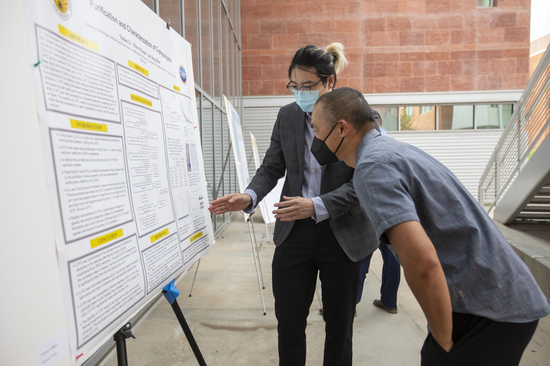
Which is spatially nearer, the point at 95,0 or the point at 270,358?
the point at 95,0

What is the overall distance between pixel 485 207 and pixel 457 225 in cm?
724

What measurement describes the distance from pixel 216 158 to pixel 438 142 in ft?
23.6

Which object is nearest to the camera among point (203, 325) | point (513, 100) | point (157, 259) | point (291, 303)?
point (157, 259)

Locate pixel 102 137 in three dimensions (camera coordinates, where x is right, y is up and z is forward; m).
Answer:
(-0.49, 0.13, 1.00)

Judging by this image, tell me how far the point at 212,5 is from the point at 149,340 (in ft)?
19.4

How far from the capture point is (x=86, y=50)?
97cm

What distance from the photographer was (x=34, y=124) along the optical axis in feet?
2.57

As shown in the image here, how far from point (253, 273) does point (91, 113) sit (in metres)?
3.61

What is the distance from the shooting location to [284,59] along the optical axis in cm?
1043

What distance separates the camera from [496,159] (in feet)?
21.5

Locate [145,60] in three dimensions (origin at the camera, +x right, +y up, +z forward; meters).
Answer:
(-0.47, 0.44, 1.30)

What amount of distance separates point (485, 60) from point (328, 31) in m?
4.59

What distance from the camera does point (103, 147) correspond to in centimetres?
100

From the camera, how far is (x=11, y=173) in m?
0.76

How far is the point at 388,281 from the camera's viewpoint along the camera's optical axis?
124 inches

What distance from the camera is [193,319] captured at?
305 cm

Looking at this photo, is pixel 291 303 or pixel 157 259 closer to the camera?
pixel 157 259

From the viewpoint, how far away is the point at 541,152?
4.29 meters

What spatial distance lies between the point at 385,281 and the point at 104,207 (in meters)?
2.74

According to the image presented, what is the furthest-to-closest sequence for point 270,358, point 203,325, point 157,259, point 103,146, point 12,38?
point 203,325
point 270,358
point 157,259
point 103,146
point 12,38

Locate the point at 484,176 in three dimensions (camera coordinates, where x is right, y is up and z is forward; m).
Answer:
(4.22, 0.13, 7.18)

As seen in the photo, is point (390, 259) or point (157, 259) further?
point (390, 259)
